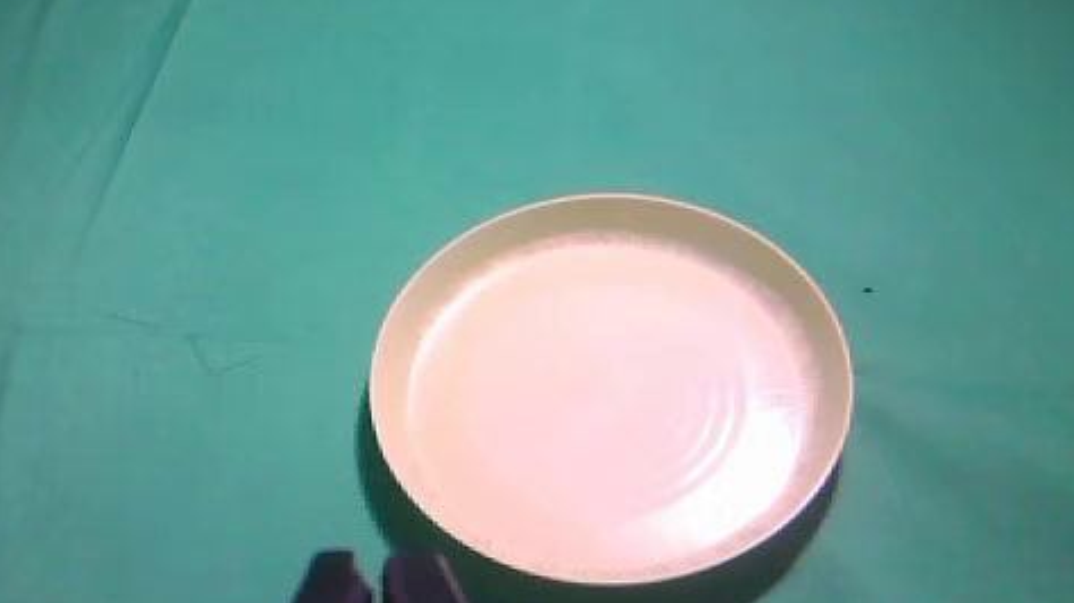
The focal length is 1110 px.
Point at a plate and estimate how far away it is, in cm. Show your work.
Position in the image: (610, 391)
Opposite edges: (370, 388), (853, 388)
Apparent span = 853 - 370 = 483 px
Actual span ≈ 18.6 cm
Distance from the camera = focal length · actual span / apparent span = 1110 · 18.6 / 483 = 42.7 cm
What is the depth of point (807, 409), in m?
0.43
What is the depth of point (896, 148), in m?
0.51
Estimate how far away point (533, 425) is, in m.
0.46
